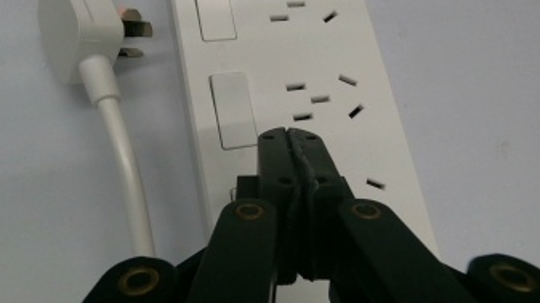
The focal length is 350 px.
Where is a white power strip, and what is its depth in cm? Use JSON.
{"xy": [281, 55], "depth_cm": 14.2}
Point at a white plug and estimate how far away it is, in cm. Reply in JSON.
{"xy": [84, 29], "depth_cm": 11.5}
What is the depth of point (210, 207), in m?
0.122
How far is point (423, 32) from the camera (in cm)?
19.3
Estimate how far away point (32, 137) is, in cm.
13.8
